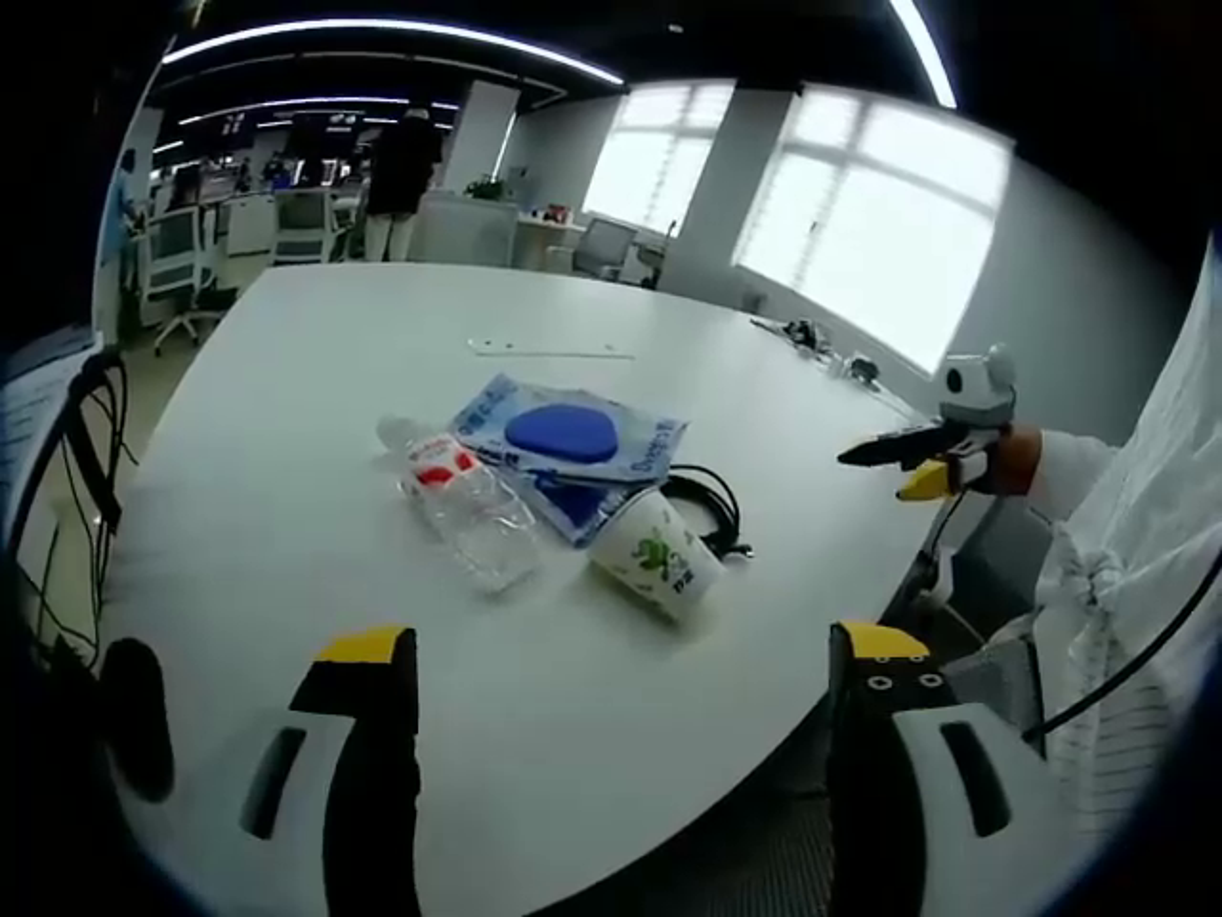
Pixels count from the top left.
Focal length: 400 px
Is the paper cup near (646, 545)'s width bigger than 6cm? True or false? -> True.
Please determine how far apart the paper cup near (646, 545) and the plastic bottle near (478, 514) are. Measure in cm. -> About 11.4cm.
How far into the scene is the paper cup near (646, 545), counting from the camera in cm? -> About 26.6cm.
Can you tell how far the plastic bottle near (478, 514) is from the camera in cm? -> About 25.3cm.
